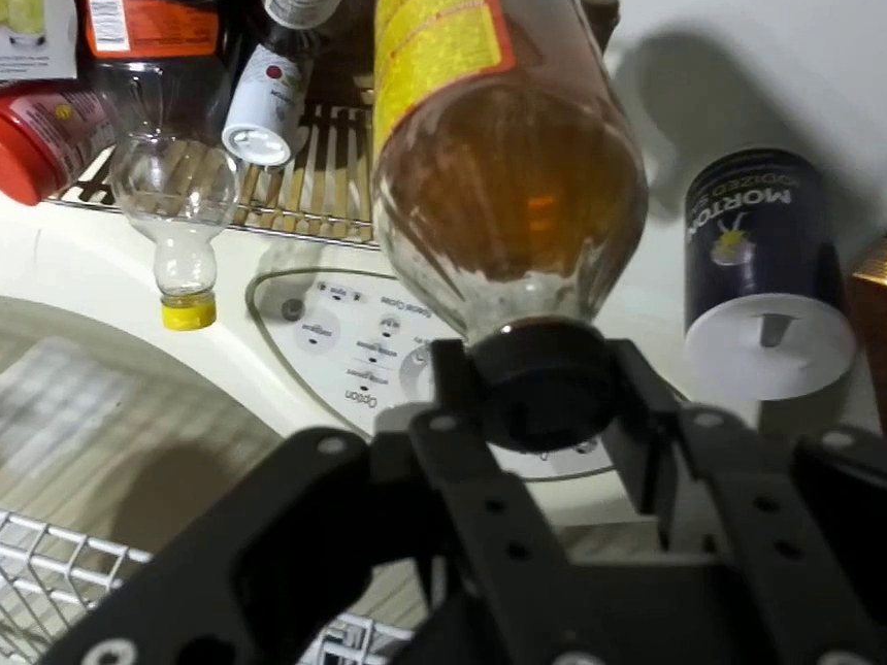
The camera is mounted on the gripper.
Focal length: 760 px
<question>Using the usual image convention with the origin at the top-left corner, which has a greater row index: the Morton salt can at (771, 343) or the red-lidded jar at (34, 132)?</question>
<answer>the Morton salt can</answer>
<question>In pixel coordinates where y counts downward from the top row, which of the red-lidded jar at (34, 132) or the Morton salt can at (771, 343) has the larger y value?</question>
<answer>the Morton salt can</answer>
<question>For someone being photographed and looking back at this camera, is the Morton salt can at (771, 343) on their right or left?</question>
<answer>left</answer>
<question>Does the red-lidded jar at (34, 132) fall inside the left half of the frame?</question>
<answer>yes</answer>
<question>Would a person facing the camera see the Morton salt can at (771, 343) to the right of the red-lidded jar at (34, 132)?</question>
<answer>no</answer>
